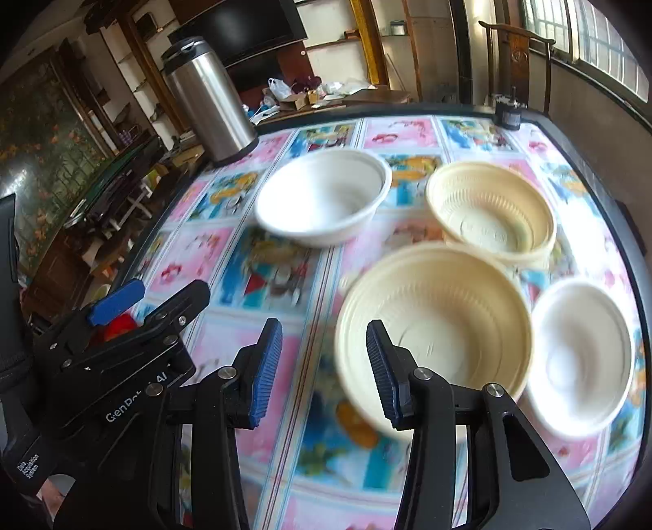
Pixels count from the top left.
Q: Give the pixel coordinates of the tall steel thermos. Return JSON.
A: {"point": [208, 98]}
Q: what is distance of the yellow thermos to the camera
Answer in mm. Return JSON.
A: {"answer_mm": null}
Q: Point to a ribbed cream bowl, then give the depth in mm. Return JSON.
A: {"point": [491, 210], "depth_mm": 244}
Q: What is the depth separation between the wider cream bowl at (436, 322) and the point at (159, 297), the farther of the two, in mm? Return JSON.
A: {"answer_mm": 115}
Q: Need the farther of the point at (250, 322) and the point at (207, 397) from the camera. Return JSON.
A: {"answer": "point at (250, 322)"}
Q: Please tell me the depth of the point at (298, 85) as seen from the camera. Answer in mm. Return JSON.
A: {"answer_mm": 1764}
